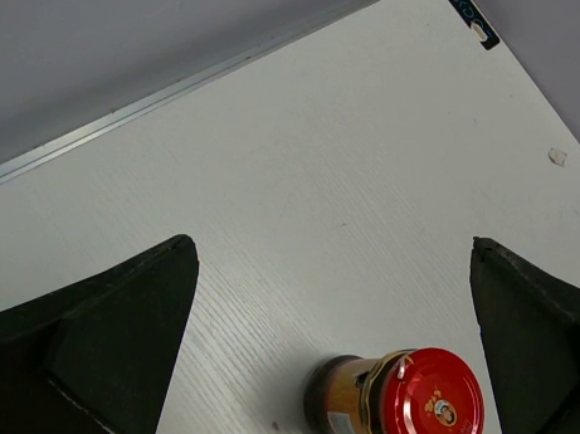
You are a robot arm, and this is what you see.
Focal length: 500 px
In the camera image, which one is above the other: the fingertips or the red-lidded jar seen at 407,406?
the fingertips

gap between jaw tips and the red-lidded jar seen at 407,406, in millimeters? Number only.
153

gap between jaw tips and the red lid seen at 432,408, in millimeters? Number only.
164

